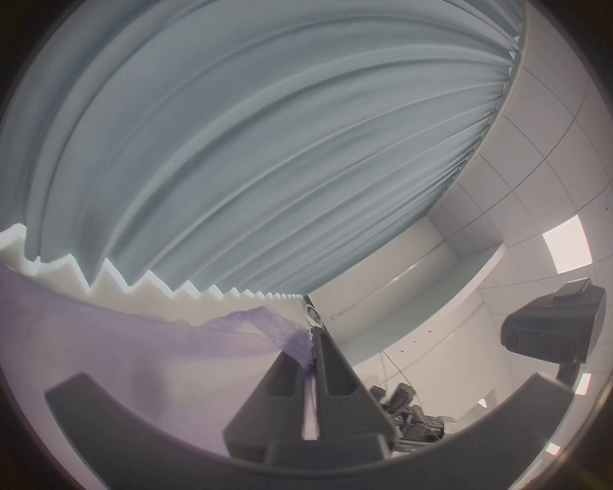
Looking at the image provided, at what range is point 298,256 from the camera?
3.725 feet

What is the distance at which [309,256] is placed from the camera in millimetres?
1263

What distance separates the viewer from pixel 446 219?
203.6cm

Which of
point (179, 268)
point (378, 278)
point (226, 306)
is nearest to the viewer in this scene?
point (179, 268)

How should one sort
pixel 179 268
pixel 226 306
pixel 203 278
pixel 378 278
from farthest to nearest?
pixel 378 278 → pixel 226 306 → pixel 203 278 → pixel 179 268

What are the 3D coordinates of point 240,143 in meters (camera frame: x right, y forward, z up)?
(-0.171, 0.370, 0.266)

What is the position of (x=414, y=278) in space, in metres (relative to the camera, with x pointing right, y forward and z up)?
(1.737, 2.358, -0.536)

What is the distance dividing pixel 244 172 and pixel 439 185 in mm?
2026

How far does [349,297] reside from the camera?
257.8 centimetres

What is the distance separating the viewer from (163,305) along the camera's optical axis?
0.557 meters

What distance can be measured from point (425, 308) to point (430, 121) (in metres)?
1.995

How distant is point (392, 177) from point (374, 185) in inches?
5.51

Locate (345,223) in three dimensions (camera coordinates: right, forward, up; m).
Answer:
(0.257, 1.068, 0.149)

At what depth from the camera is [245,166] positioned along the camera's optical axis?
1.298 ft

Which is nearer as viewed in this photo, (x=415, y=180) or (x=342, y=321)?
(x=415, y=180)

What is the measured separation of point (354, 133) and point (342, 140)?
2.14 inches

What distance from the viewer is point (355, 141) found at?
53.2 cm

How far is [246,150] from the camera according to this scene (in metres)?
0.380

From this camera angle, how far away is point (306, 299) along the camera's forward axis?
2717mm

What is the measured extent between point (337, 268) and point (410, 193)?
1.307 metres

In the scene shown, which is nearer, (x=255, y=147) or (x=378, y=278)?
(x=255, y=147)

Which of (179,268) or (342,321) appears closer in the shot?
(179,268)

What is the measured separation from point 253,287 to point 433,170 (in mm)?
1673
